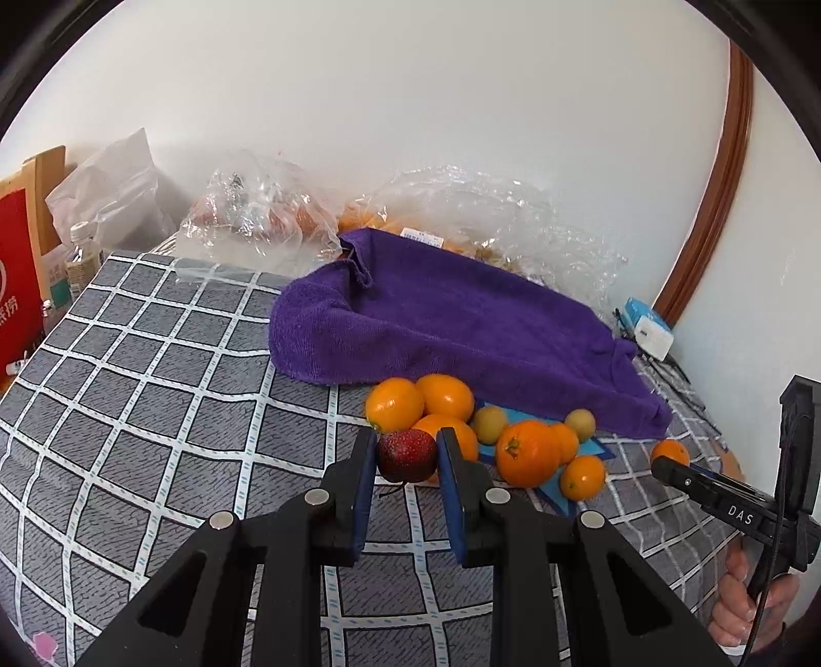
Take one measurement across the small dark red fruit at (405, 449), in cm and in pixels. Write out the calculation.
True size ≈ 1.9 cm
Endpoints: (404, 430), (409, 483)
Size in the image = √((409 - 404)² + (483 - 430)²) = 53 px
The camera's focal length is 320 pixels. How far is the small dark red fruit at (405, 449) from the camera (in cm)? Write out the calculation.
Distance = focal length × true size / size in the image = 320 × 1.9 / 53 = 11.5 cm
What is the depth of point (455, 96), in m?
0.356
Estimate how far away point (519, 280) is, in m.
0.381
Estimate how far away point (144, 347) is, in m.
0.162
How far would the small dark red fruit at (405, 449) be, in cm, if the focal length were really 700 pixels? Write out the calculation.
Distance = focal length × true size / size in the image = 700 × 1.9 / 53 = 25.1 cm
